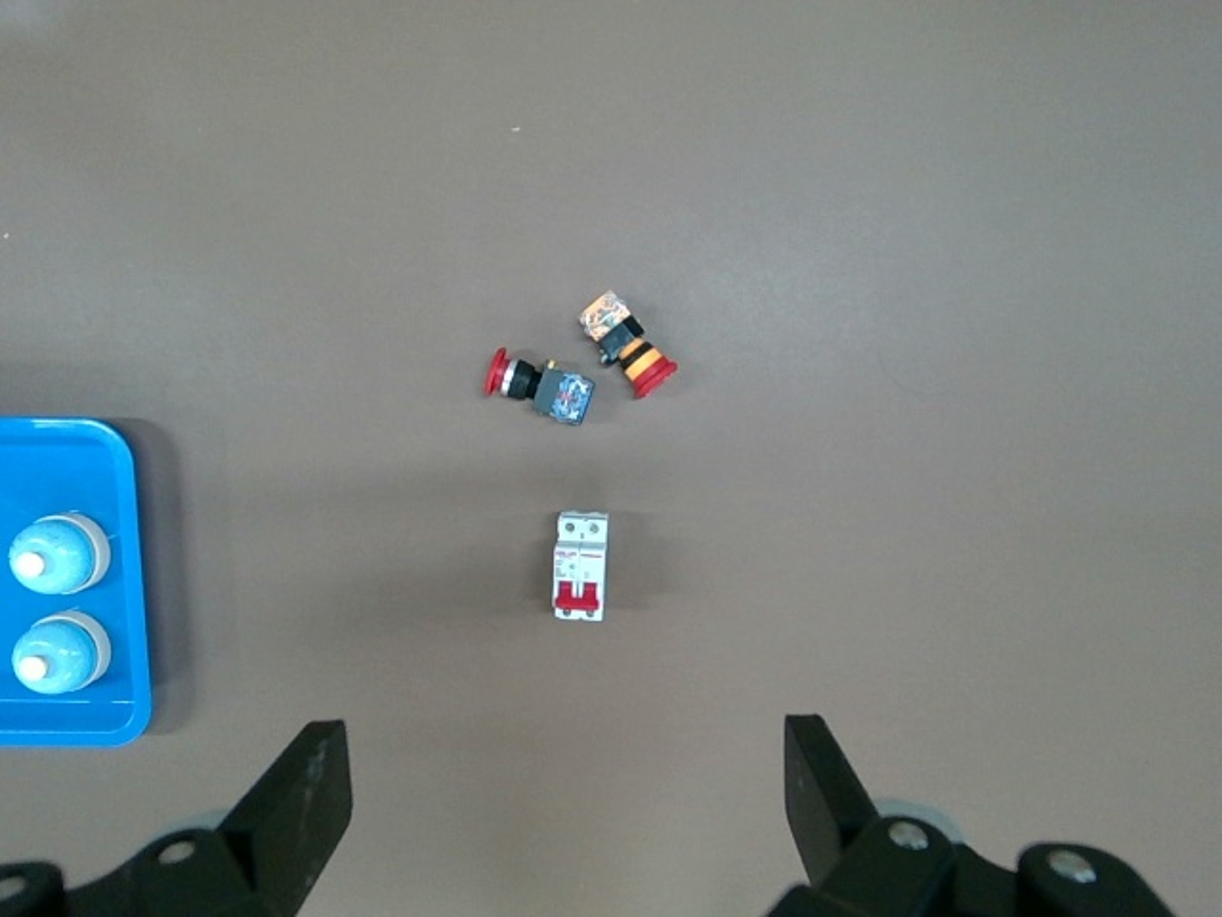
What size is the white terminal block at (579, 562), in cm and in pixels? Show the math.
Actual span ≈ 7.8 cm
Edges: (577, 620), (582, 513)
Apparent span = √((582 − 577)² + (620 − 513)²) = 107 px
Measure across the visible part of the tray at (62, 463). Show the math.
Actual span ≈ 26.1 cm
Edges: (76, 419), (76, 744)
Apparent span = 744 − 419 = 325 px
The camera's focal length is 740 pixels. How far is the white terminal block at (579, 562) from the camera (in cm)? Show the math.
Distance from the camera = focal length × actual span ÷ apparent span = 740 × 7.8 ÷ 107 = 53.9 cm
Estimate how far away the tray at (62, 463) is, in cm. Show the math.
Distance from the camera = focal length × actual span ÷ apparent span = 740 × 26.1 ÷ 325 = 59.4 cm
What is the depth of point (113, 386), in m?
0.58
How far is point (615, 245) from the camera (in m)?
0.56
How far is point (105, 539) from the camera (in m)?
0.59
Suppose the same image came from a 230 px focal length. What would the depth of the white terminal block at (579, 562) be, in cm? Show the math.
Distance from the camera = focal length × actual span ÷ apparent span = 230 × 7.8 ÷ 107 = 16.8 cm
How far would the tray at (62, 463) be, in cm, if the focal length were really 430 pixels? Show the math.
Distance from the camera = focal length × actual span ÷ apparent span = 430 × 26.1 ÷ 325 = 34.5 cm
